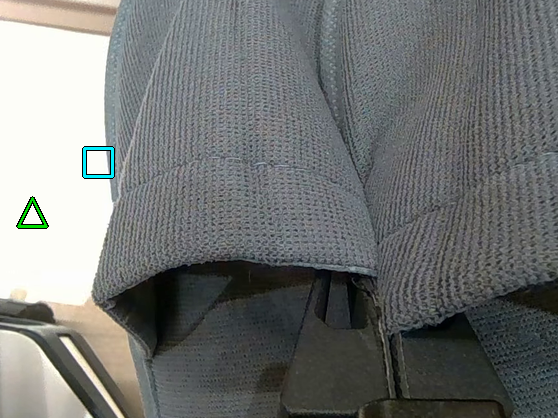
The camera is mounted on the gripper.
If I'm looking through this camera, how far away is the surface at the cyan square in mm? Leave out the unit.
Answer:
644
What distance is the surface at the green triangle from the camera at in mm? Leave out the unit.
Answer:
626
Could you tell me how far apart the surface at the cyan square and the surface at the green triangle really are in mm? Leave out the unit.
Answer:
110
